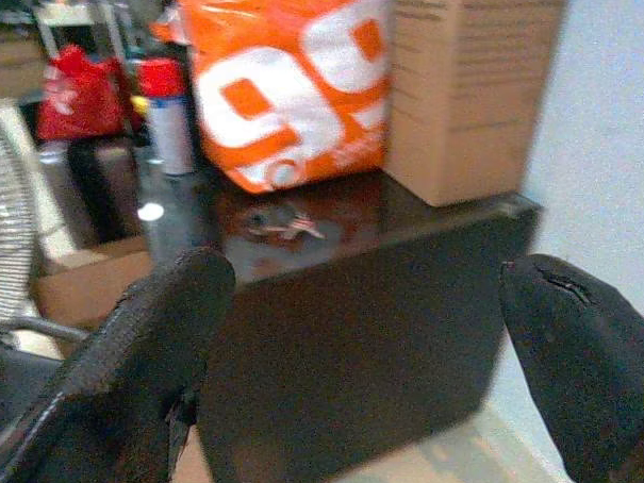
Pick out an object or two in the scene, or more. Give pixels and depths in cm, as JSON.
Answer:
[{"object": "keys", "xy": [286, 223], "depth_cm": 61.3}]

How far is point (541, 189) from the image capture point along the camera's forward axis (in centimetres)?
66.3

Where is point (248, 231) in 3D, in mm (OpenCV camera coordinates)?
(-101, -14, 600)

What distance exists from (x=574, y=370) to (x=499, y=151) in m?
0.622

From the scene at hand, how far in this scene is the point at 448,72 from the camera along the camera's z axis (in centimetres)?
54.2

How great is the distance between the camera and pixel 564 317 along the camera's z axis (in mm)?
76

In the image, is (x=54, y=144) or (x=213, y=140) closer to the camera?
(x=213, y=140)

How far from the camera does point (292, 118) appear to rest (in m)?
0.632

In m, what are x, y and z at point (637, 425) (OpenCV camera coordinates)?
(0.044, 0.026, 0.059)

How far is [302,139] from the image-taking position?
653 millimetres

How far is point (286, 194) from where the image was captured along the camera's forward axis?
0.686 meters

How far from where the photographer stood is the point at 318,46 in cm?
59.5

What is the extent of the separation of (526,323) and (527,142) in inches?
25.20

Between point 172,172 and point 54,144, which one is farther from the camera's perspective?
point 54,144

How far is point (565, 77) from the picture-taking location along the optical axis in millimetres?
576

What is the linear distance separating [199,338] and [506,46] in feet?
1.926

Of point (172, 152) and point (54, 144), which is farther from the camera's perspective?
point (54, 144)

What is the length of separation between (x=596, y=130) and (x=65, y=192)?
121.2cm
